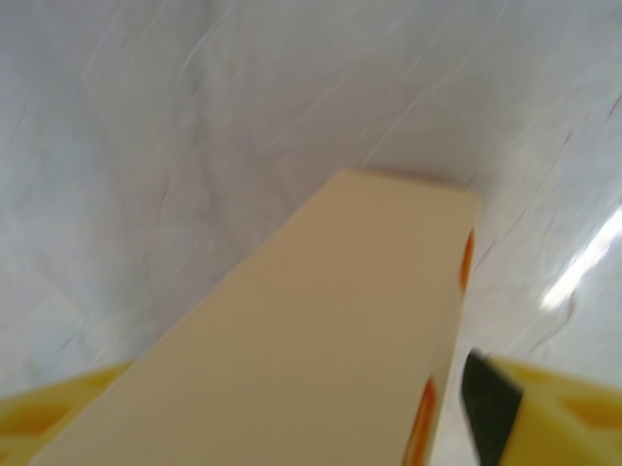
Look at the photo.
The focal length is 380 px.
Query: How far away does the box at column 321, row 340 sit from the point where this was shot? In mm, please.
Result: It's 62 millimetres away.
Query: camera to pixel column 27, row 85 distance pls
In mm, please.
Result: Depth: 135 millimetres.
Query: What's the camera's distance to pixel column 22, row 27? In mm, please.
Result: 123 millimetres, roughly.
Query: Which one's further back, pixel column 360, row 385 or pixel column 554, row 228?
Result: Pixel column 554, row 228 is further.
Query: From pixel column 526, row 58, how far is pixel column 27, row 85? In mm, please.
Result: About 158 millimetres apart.
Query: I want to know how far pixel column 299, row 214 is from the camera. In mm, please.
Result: Looks like 92 millimetres.
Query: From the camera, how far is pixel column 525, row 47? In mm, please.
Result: 87 millimetres from the camera.
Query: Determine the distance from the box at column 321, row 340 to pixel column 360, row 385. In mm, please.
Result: The distance is about 10 millimetres.
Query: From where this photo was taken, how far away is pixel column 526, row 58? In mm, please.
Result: Around 88 millimetres.
